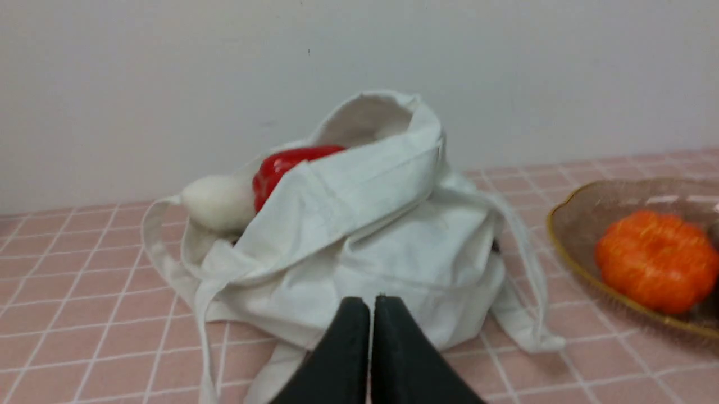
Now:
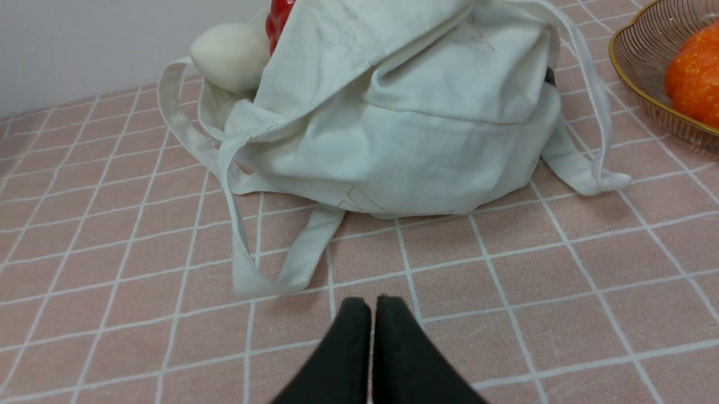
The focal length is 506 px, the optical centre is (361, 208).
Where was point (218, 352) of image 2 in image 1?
out of view
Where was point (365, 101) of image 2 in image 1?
[337, 260]
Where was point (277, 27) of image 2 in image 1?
[263, 187]
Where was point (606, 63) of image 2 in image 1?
[545, 230]
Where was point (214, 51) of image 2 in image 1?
[205, 195]
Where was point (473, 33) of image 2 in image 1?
[431, 209]
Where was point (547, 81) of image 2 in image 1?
[493, 251]
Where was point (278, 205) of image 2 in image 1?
[243, 335]
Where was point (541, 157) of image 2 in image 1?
[489, 311]
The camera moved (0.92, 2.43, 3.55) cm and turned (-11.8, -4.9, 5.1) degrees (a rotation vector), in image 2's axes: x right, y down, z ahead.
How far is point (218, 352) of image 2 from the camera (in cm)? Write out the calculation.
Match in image 1: out of view, so can't triangulate
Depth ≈ 27.9 cm
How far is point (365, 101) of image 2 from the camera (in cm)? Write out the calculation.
Match in image 1: (337, 260)
Lens distortion: small
Corrected for the turn = (337, 260) rotated by (11.8, 4.9, -5.1) degrees = (380, 155)
Parallax in y = 155 − 101 = 54 px
Pixels from centre = 155 − 208 = -53 px
Depth = (focal length × move down − pixels from centre × move ahead) ÷ parallax = (506 × 2.43 − (-53) × 3.55) ÷ 54 = (1229.58 − (-188.15)) ÷ 54 = 1417.73 ÷ 54 = 26.3 cm
